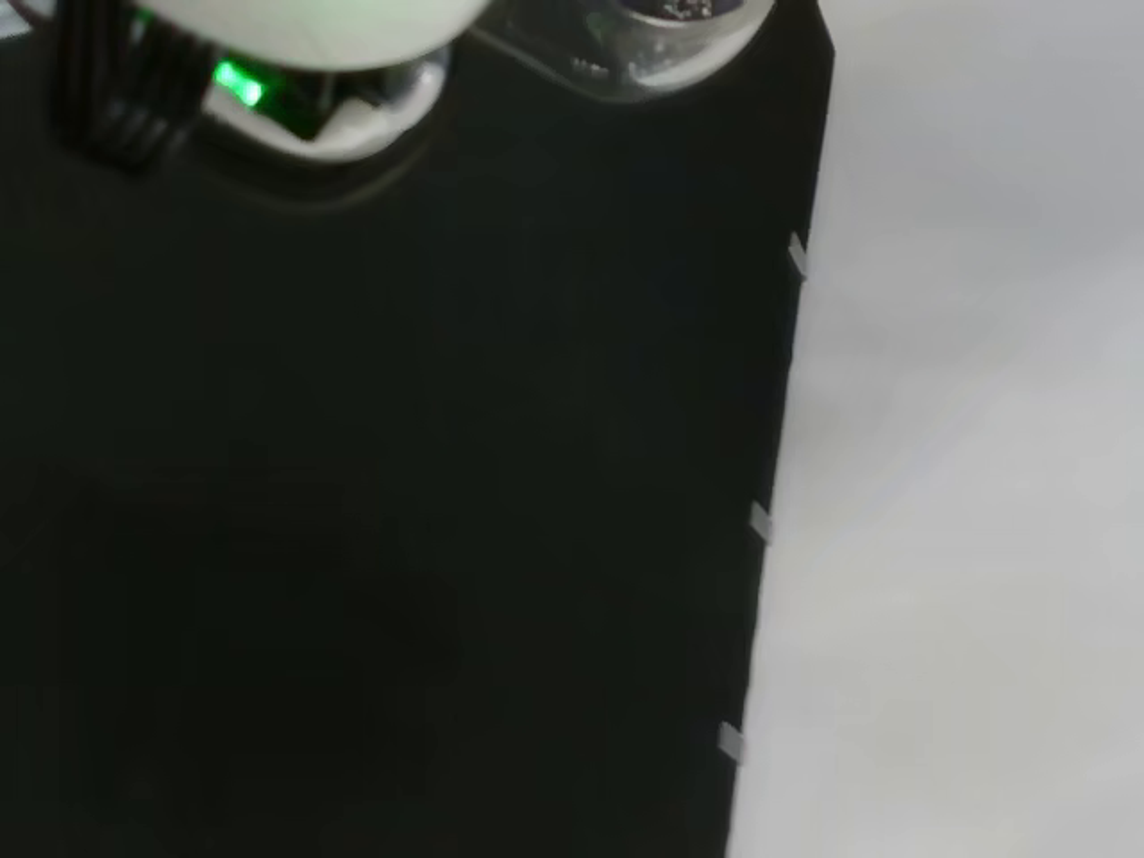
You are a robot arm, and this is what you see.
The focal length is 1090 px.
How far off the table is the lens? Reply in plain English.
The lens's height over the table is 0.299 meters.
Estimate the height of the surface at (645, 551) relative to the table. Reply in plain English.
The surface at (645, 551) is 0.000 meters above the table.
